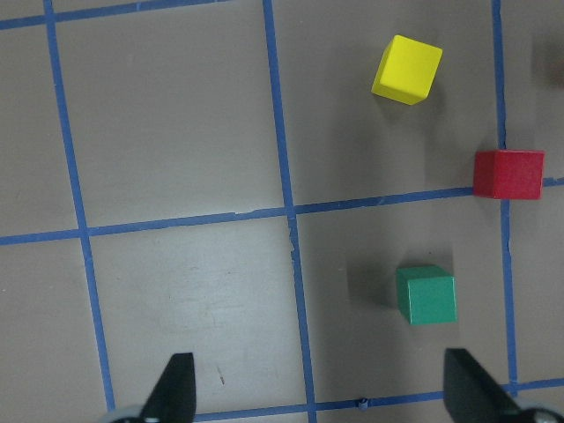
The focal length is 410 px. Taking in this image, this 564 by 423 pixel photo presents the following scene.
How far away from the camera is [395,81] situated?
40.0cm

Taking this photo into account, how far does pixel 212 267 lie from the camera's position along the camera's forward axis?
0.473 metres

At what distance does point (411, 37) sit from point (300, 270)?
28.5 cm

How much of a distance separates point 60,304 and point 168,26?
0.342 meters

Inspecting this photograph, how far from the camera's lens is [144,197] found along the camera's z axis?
46.6 cm

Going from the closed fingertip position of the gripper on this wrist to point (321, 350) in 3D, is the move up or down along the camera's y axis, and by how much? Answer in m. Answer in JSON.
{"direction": "down", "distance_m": 0.104}

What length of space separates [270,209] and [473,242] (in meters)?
0.234

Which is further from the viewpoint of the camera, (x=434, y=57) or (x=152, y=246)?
(x=152, y=246)

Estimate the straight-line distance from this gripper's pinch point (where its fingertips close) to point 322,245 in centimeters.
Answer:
31.0

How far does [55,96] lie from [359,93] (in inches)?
13.36

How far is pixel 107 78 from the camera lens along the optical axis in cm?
45.3

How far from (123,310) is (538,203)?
1.612ft

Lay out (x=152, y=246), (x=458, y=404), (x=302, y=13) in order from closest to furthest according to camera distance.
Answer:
(x=458, y=404) → (x=302, y=13) → (x=152, y=246)

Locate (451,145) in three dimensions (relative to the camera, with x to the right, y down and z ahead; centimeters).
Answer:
(18.6, -7.5, 45.4)

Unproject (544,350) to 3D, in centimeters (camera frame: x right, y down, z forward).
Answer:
(30.4, 16.1, 47.7)

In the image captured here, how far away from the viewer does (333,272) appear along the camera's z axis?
47.1cm

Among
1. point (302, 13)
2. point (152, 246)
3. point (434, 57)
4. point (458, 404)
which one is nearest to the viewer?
point (458, 404)

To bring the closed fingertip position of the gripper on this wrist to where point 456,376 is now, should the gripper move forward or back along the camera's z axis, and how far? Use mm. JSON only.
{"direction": "back", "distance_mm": 26}

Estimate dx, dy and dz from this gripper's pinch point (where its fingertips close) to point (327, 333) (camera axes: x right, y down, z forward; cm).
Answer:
(3.8, 8.4, 31.9)

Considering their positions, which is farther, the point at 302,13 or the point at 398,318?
the point at 398,318

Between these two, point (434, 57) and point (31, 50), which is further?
point (31, 50)

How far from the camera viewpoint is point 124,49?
0.449 m

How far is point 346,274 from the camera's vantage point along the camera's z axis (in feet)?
1.546

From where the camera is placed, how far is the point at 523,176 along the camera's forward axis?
1.336 ft

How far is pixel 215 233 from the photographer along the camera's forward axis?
1.539ft

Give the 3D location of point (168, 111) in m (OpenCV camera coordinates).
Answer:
(-0.129, -0.113, 0.455)

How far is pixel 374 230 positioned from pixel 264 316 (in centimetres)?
16.2
